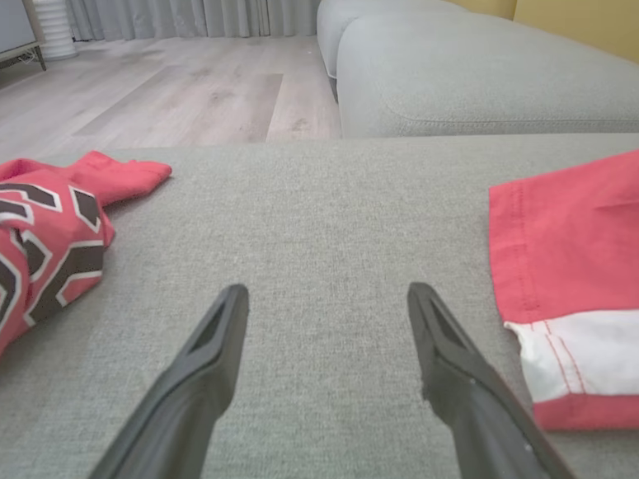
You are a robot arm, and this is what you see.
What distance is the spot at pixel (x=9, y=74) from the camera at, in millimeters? 2388mm
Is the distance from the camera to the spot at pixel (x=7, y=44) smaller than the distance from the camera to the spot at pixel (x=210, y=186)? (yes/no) no
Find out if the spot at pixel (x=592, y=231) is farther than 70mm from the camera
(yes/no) yes
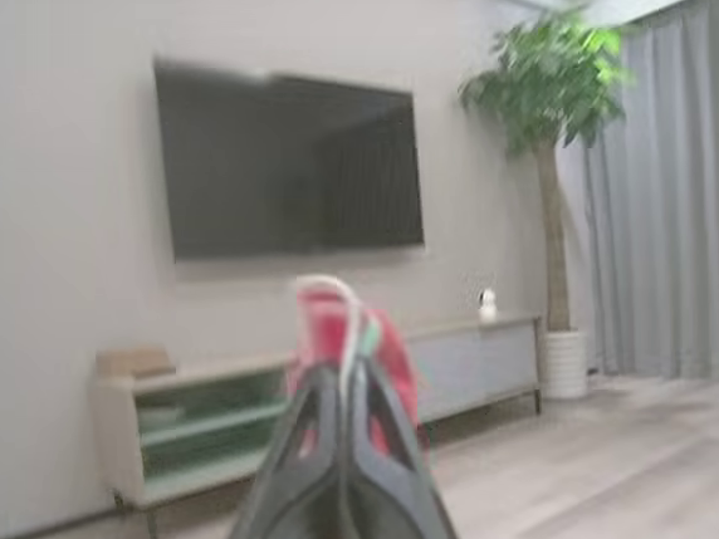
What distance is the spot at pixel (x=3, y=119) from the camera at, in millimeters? 1936mm
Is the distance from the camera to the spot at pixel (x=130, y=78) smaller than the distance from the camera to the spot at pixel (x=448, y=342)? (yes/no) yes
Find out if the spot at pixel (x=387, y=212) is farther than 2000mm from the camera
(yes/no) yes
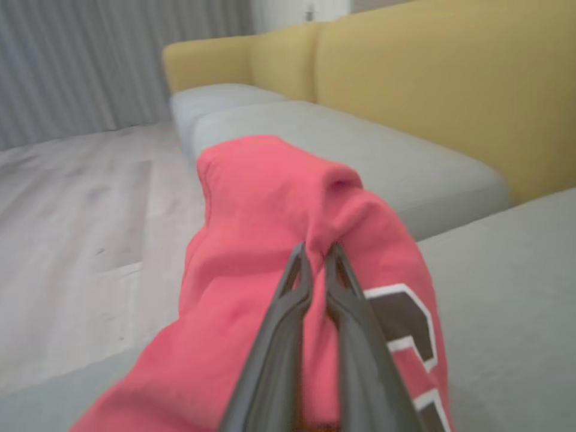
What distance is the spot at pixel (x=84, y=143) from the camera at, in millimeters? 2682mm
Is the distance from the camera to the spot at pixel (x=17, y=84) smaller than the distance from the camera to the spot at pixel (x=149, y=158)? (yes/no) no
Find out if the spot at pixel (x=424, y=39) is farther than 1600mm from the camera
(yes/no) no
